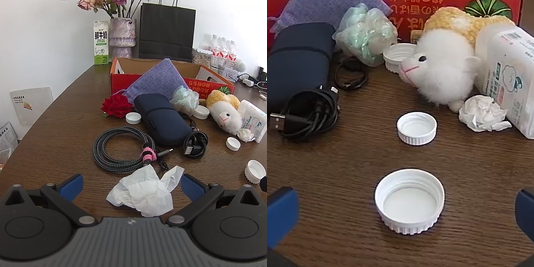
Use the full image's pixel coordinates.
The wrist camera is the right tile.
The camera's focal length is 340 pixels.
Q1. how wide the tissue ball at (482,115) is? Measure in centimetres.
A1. Around 3.8 centimetres, I'd say.

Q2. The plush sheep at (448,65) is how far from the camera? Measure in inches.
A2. Maybe 10.5 inches.

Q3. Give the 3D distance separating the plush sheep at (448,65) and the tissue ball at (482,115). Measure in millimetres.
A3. roughly 48 millimetres

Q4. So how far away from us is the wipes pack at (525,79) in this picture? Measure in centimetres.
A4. That's 23.1 centimetres.

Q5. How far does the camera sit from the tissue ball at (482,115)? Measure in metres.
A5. The depth is 0.257 metres.

